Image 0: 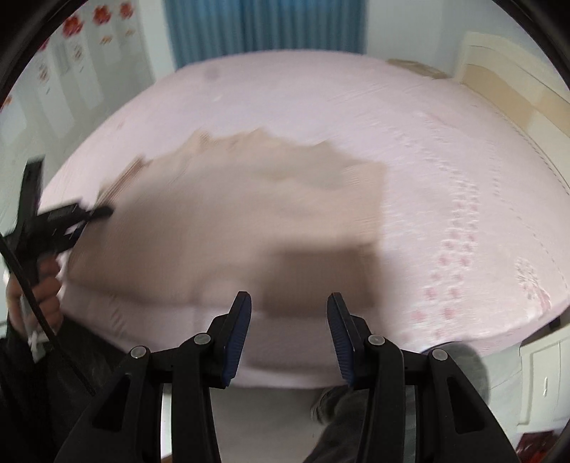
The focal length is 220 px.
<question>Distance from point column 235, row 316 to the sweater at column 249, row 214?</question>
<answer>14.5 centimetres</answer>
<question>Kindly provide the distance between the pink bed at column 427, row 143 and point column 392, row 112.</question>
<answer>13.8 centimetres</answer>
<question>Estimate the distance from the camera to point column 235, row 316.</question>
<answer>9.5 centimetres</answer>
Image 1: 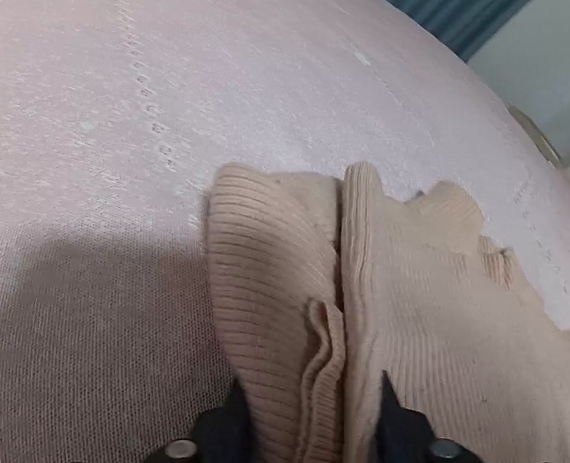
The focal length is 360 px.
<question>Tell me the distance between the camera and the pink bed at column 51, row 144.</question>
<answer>14.1 centimetres</answer>
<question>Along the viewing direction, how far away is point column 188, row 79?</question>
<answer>21.8 centimetres</answer>
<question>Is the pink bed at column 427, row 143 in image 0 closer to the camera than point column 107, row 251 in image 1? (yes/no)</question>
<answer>no</answer>
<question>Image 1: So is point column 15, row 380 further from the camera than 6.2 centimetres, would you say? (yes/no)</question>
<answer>yes</answer>
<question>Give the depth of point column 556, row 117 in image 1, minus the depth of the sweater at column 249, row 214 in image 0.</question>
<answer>164.7 centimetres</answer>
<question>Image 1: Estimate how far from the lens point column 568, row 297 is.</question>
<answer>43.1 centimetres</answer>
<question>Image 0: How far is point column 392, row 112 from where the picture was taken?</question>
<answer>40.7 centimetres</answer>
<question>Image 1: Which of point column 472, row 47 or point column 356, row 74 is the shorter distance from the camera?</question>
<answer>point column 356, row 74</answer>
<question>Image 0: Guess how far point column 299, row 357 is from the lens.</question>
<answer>14.9 centimetres</answer>
